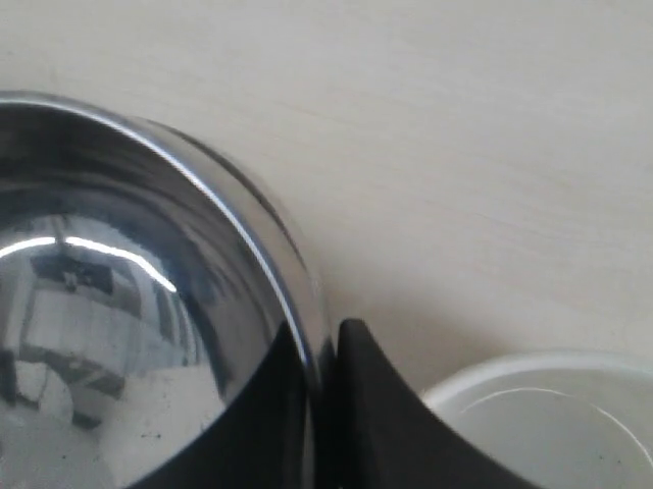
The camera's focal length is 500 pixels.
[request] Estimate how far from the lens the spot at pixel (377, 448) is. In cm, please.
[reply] about 6.8 cm
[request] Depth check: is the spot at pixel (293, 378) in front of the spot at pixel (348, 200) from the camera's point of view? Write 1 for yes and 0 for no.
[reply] 1
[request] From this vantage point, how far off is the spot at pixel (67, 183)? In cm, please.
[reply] about 14.8 cm
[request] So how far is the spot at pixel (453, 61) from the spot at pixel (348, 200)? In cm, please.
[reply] about 6.5 cm
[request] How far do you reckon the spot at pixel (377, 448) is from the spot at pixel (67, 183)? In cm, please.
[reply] about 12.2 cm
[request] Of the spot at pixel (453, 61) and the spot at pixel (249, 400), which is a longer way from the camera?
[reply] the spot at pixel (453, 61)
